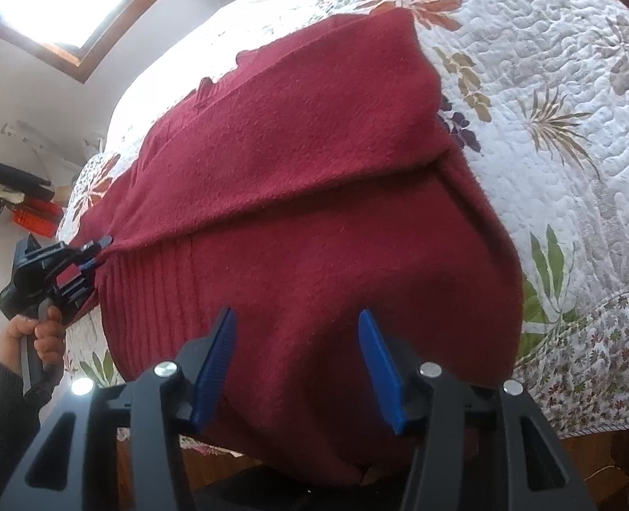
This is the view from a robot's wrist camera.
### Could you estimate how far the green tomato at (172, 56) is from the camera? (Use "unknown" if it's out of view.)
unknown

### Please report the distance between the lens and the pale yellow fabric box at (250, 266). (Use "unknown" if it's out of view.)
unknown

### Please report the distance between the lens and the spot at pixel (236, 154).
0.241 metres.

